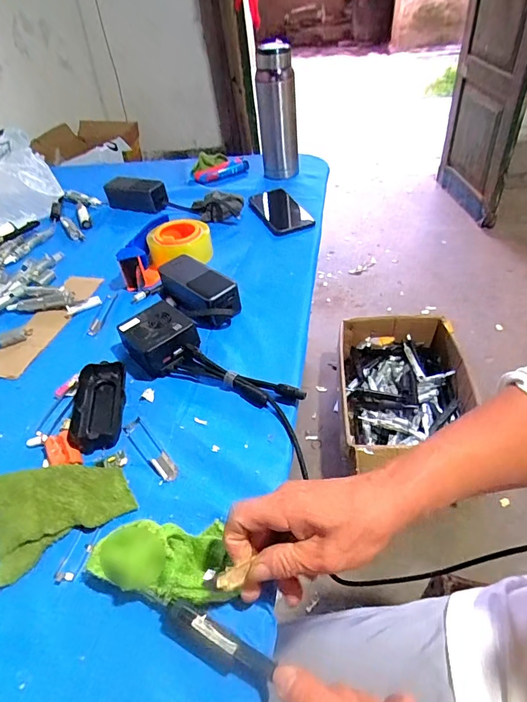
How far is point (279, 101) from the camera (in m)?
0.817
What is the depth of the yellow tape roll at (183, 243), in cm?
69.0
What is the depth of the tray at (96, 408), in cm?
47.2
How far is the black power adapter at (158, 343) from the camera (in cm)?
52.5
